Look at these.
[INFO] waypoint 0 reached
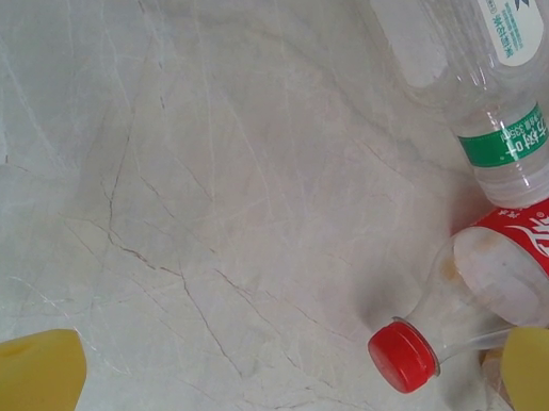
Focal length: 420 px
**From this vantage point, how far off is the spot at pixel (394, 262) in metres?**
0.231 m

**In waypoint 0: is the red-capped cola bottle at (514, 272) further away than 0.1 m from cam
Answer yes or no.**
yes

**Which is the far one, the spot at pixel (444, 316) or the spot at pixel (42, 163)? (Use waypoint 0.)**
the spot at pixel (444, 316)

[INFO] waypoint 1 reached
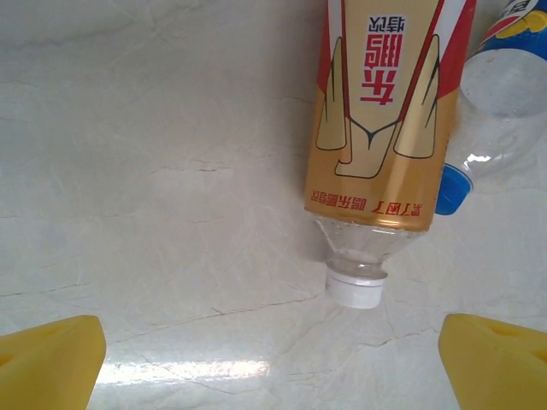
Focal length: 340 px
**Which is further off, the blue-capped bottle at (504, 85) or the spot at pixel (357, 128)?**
the blue-capped bottle at (504, 85)

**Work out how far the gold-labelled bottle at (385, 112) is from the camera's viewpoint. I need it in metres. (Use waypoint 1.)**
0.142 m

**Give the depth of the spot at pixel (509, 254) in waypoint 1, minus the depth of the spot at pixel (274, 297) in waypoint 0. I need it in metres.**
0.078 m

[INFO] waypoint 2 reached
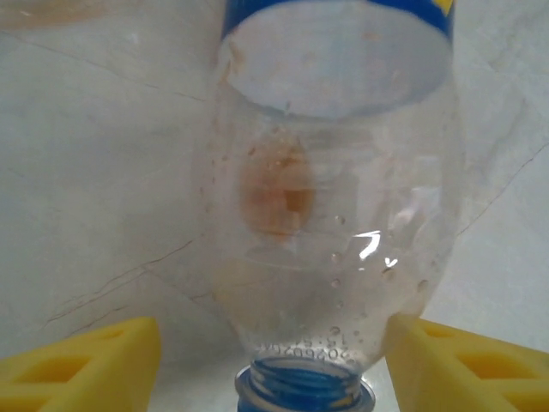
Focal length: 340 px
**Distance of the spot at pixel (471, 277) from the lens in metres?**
0.132 m

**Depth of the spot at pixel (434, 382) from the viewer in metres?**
0.068 m

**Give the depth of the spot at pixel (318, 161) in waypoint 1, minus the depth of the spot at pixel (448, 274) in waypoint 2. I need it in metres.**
0.032 m

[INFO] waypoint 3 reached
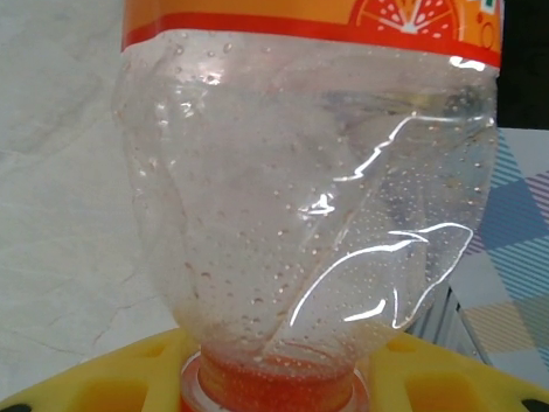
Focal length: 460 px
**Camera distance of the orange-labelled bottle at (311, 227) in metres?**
0.065 m

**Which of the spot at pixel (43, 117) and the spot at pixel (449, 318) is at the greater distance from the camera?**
the spot at pixel (449, 318)

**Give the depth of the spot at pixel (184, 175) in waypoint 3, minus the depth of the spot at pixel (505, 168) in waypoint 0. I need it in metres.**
-0.136 m

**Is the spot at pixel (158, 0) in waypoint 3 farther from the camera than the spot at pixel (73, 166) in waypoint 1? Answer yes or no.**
no

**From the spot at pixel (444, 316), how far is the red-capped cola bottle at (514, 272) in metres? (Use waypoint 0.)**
0.039 m

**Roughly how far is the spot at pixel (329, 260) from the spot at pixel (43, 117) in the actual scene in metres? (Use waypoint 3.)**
0.292 m

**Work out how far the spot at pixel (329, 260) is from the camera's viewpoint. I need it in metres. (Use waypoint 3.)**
0.066 m

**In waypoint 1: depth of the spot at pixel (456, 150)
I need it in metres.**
0.194 m

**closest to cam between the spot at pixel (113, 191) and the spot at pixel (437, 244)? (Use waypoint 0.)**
the spot at pixel (113, 191)

